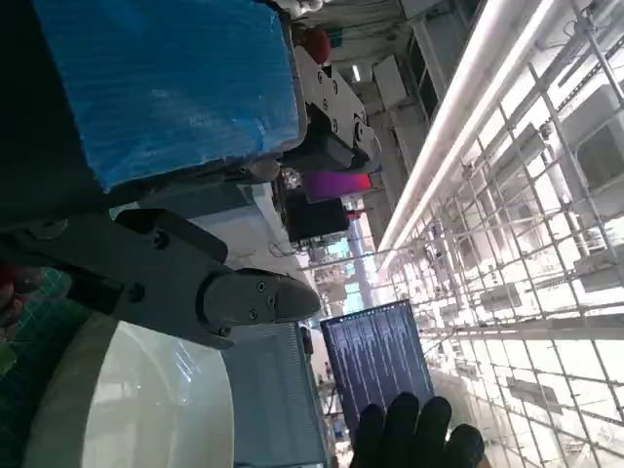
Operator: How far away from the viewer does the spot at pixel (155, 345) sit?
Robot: approximately 378 millimetres
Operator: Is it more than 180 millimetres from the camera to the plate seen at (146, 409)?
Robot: yep
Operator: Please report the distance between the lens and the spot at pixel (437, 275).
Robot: approximately 5451 millimetres
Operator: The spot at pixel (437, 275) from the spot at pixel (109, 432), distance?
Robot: approximately 5538 millimetres
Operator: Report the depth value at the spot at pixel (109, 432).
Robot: approximately 286 millimetres
